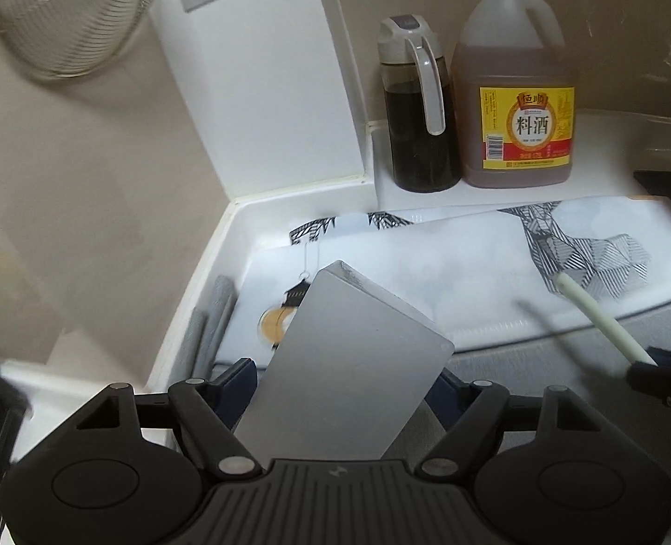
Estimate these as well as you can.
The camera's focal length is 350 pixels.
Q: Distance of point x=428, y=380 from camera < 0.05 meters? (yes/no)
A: No.
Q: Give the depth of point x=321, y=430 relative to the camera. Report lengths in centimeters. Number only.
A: 11.9
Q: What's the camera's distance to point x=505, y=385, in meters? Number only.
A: 0.196
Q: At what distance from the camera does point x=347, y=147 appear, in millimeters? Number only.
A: 302
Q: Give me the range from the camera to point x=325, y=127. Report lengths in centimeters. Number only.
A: 28.8
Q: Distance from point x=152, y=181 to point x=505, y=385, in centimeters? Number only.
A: 27.9
